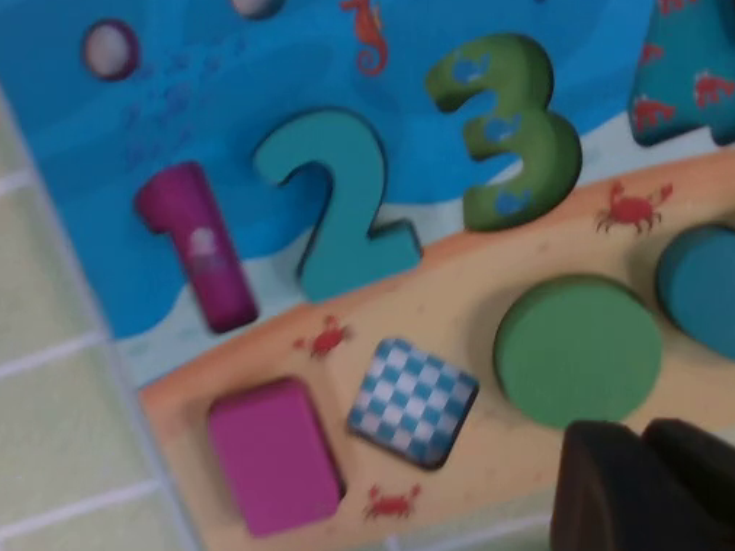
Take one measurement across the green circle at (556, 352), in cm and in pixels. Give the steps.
Real size: about 3.5 cm
Opposite edges: (494, 361), (661, 339)
Apparent size = sqrt((661 - 494)^2 + (361 - 339)^2) = 168 px
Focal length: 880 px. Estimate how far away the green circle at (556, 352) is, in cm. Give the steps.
Distance from the camera = focal length * real size / apparent size = 880 * 3.5 / 168 = 18.3 cm
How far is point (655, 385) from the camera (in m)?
0.198
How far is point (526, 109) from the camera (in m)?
0.188
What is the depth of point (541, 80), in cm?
18.6
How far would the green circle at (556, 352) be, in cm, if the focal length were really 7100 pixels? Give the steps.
Distance from the camera = focal length * real size / apparent size = 7100 * 3.5 / 168 = 147.9 cm
